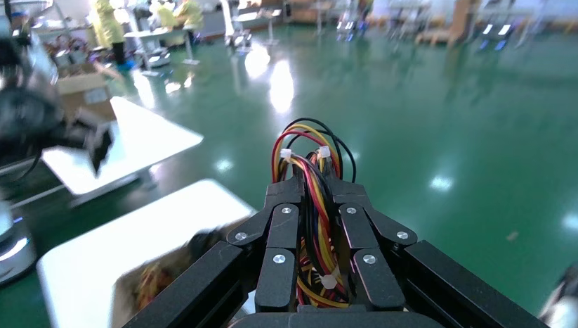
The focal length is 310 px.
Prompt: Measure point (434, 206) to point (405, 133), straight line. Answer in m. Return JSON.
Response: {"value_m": 1.03}

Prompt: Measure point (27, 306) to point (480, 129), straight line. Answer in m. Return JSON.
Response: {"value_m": 3.39}

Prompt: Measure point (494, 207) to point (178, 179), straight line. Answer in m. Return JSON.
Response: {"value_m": 2.16}

